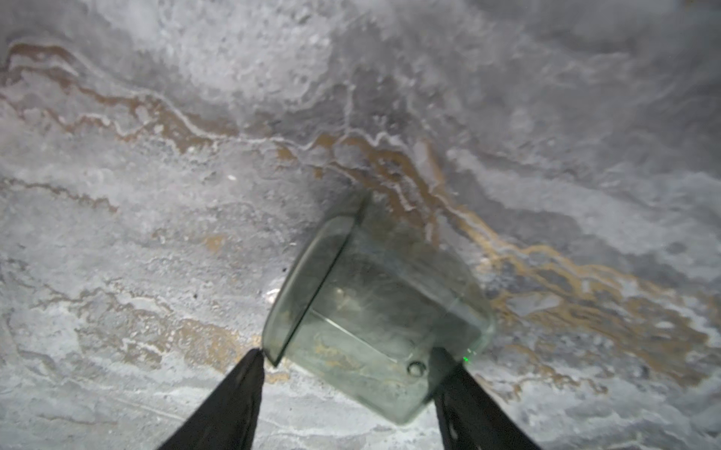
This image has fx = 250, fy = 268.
From where this photo was taken, how far away is the point at column 490, row 293?
0.090 m
How far are the point at column 303, row 119 and the point at column 134, row 395 from each other?
0.172 m
What's the camera-distance offset of the point at column 549, row 384 beyond the point at column 618, row 132?
0.027 m
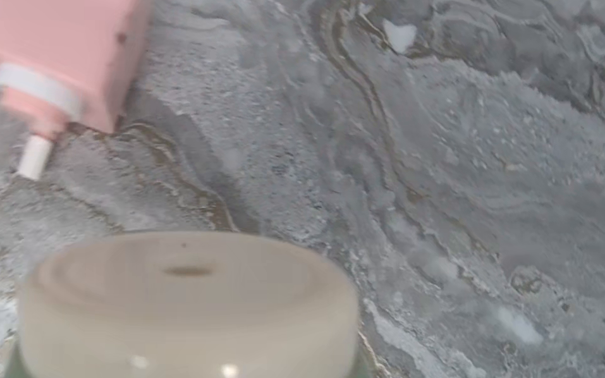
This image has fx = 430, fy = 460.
From where this photo was taken, how far away is the point at column 464, row 279?
0.290 m
How far are the point at column 200, row 180 and the point at column 464, row 279 from each other?
0.171 m
What's the camera-distance offset of the point at column 534, row 175 beyond the point at column 273, row 219?
0.068 m
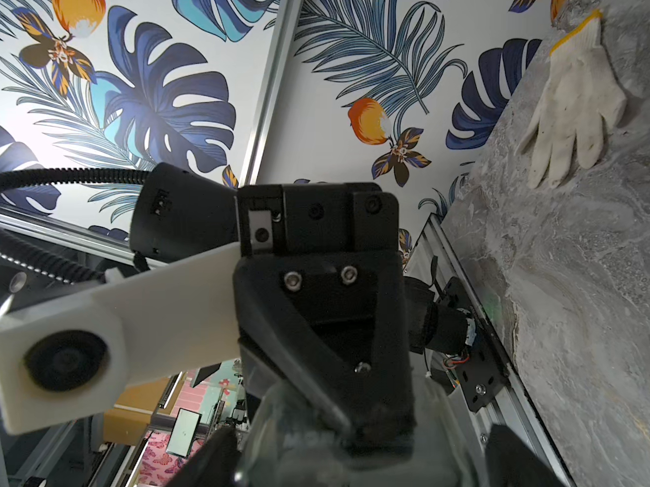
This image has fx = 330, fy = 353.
From where this photo was taken, how far away is the point at column 449, row 44?
0.572 m
How far are the point at column 449, row 44 and the point at column 544, row 255 from each other?
0.398 m
What's the camera-distance offset of the point at column 114, row 127 beyond the point at column 506, row 71?
0.094 m
